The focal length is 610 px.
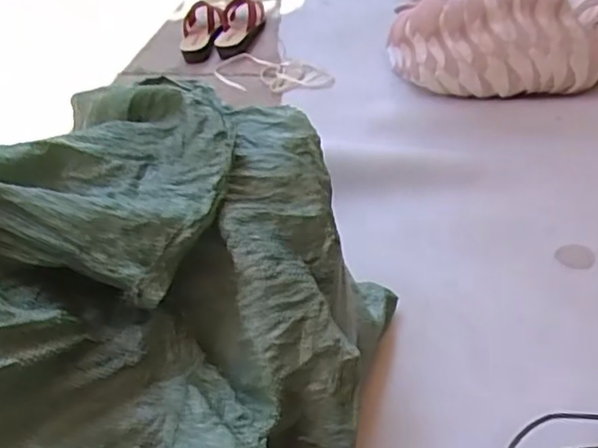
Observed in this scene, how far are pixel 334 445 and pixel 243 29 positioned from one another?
1166mm

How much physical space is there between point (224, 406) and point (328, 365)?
8.9cm

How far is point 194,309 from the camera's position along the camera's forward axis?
0.535 meters

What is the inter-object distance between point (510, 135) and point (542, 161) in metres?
0.089

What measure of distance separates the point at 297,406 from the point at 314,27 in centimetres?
123.6

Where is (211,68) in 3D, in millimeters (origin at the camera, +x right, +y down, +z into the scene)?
(-206, -365, 1423)

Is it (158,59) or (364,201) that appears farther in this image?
(158,59)

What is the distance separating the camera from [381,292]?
0.799 metres

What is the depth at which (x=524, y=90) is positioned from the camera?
1.125 meters

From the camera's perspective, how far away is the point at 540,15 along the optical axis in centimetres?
106.9

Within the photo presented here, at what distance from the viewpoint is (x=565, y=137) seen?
41.10 inches

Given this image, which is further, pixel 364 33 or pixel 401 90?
pixel 364 33

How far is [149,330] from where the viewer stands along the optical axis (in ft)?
1.613

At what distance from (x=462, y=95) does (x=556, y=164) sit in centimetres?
24.3

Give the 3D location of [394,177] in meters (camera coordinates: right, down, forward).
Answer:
(0.157, -0.077, 1.012)

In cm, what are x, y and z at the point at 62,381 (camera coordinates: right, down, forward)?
(-16.2, 10.8, 41.7)

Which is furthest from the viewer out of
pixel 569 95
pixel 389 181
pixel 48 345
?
pixel 569 95

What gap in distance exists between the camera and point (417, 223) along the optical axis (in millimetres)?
930

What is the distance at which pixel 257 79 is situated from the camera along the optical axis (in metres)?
1.351

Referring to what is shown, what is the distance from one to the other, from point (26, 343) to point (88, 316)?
0.325ft

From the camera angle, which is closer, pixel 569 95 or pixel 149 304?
pixel 149 304

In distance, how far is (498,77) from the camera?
3.602 feet

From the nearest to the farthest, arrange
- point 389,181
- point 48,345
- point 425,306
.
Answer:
point 48,345 < point 425,306 < point 389,181
